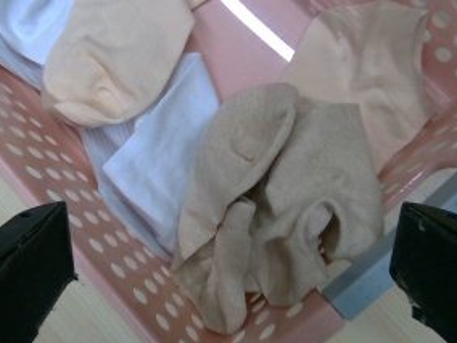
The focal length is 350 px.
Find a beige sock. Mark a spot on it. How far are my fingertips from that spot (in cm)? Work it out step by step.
Where the fingertips would meet: pixel (228, 213), depth ≈ 11.2 cm
Beige sock: pixel (116, 50), depth ≈ 20.5 cm
Ahead = object depth - fingertip depth = 20.5 - 11.2 = 9.3 cm
Right of the fingertips ≈ -5.8 cm
Down from the fingertips ≈ -9.0 cm
Distance = sqrt(ahead^2 + right^2 + down^2) = sqrt(9.3^2 + (-5.8)^2 + (-9.0)^2) = 14.2 cm
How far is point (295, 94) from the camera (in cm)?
18.1
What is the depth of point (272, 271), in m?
0.158
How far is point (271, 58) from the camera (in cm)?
21.7
